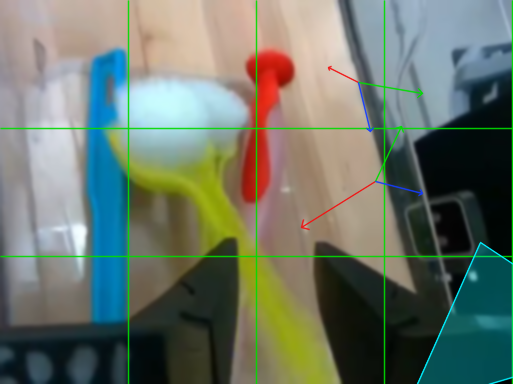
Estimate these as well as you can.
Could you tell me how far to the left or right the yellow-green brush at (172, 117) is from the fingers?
left: 0.04 m
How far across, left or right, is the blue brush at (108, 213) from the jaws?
left: 0.07 m
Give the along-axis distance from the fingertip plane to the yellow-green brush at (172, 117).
0.05 m
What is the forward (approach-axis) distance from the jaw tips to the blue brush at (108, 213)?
0.04 m
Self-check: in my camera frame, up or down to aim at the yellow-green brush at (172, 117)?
up
